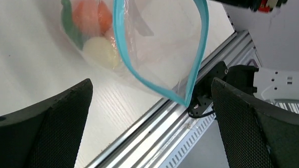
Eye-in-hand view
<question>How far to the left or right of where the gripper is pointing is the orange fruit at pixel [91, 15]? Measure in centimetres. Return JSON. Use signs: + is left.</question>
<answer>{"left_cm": 12}</answer>
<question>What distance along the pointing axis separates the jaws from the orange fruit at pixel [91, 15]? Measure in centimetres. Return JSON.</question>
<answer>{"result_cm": 23}</answer>
